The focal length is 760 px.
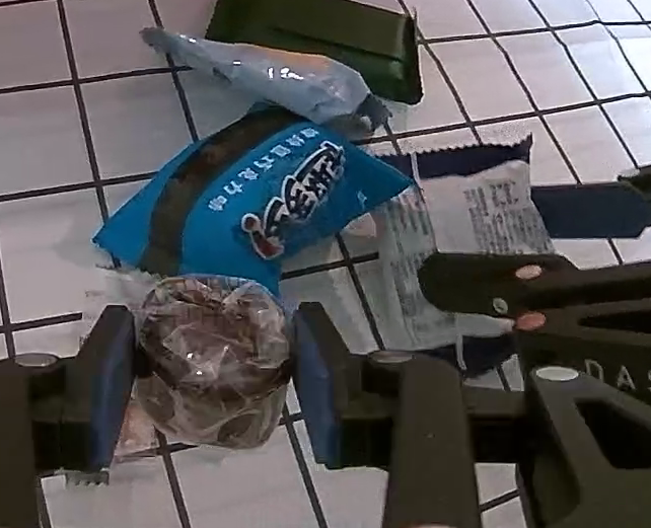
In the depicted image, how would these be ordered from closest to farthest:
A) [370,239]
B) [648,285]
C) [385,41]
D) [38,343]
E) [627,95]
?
1. [648,285]
2. [38,343]
3. [370,239]
4. [385,41]
5. [627,95]

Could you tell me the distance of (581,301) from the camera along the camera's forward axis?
0.173 m

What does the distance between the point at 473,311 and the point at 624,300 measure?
47mm

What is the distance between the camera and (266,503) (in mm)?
217

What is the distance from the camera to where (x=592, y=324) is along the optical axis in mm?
161

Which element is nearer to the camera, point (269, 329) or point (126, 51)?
point (269, 329)

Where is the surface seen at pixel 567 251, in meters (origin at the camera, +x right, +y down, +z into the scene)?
(0.096, -0.003, 0.292)

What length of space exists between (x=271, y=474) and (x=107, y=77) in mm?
158

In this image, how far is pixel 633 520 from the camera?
6.7cm

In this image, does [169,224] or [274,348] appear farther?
[169,224]

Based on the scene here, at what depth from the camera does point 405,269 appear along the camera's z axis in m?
0.249

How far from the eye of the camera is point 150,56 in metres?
0.283

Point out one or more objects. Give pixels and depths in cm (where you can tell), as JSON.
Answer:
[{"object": "white packet", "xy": [464, 218], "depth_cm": 24.8}, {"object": "clear wrapper", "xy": [211, 345]}]

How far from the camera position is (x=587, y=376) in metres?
0.100

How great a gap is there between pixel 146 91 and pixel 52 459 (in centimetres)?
20.4

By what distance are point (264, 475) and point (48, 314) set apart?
83 millimetres

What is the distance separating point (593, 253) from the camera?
297 millimetres

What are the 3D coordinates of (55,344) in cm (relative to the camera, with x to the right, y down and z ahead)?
(-8.1, 2.6, 22.1)
